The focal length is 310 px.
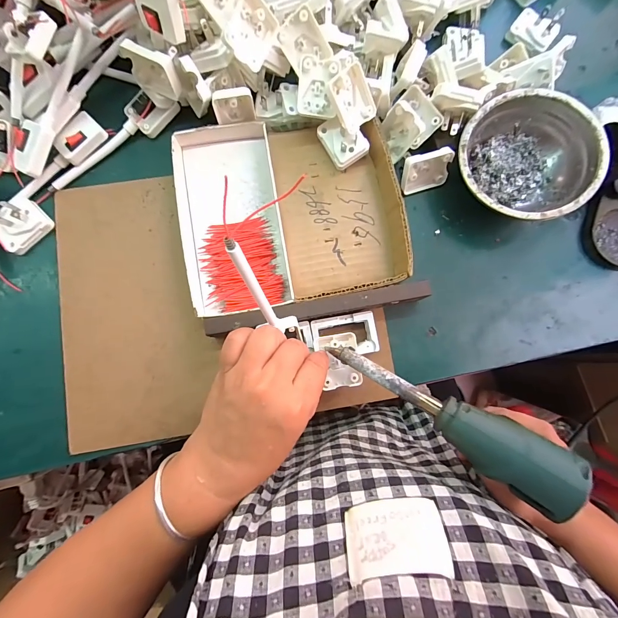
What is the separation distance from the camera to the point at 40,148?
284mm

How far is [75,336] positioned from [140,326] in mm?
62

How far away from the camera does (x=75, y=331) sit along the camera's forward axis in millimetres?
301

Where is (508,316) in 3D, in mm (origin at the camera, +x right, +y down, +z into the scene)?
(209, 8, 323)

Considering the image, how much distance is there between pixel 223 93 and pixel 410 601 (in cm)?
39.4

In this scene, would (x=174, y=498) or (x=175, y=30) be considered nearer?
(x=174, y=498)

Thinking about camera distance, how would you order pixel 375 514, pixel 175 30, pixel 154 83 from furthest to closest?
1. pixel 154 83
2. pixel 175 30
3. pixel 375 514

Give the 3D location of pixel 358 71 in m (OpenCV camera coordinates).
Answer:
(0.045, -0.218, 0.283)

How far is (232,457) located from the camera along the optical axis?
0.207 metres

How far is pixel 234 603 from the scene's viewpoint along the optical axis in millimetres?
161

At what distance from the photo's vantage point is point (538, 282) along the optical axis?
12.86 inches

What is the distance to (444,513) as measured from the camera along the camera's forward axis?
192 mm

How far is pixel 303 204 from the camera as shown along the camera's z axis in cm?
31.7

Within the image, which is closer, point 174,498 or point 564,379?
point 174,498

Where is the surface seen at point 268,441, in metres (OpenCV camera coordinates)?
(-0.026, 0.086, 0.201)

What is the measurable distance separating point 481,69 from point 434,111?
0.057 meters

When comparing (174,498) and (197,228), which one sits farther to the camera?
(197,228)

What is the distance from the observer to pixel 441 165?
0.319 m

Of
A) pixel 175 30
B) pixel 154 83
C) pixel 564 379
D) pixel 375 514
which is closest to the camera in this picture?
pixel 375 514

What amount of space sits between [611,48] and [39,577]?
0.728 metres

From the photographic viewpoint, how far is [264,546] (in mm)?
183

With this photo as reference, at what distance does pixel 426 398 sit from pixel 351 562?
11.2cm

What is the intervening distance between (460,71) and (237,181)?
0.248 m
